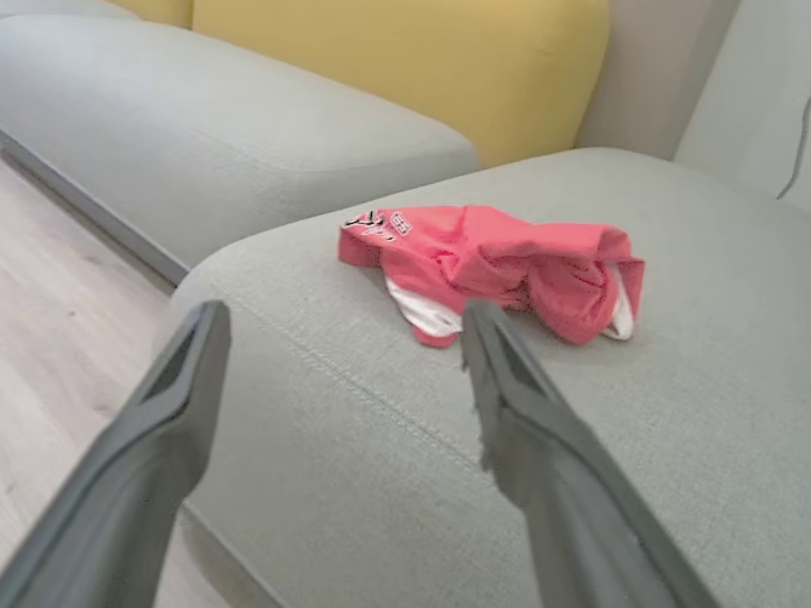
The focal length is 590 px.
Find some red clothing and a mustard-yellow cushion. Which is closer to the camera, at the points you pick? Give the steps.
Red clothing: pixel (458, 254), depth ~ 44.8 cm
Mustard-yellow cushion: pixel (458, 30), depth ~ 121.4 cm
Compare the depths: 44.8 < 121.4
Answer: red clothing
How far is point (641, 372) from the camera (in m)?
0.447
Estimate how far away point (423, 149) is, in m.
1.019
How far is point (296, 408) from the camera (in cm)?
44.3
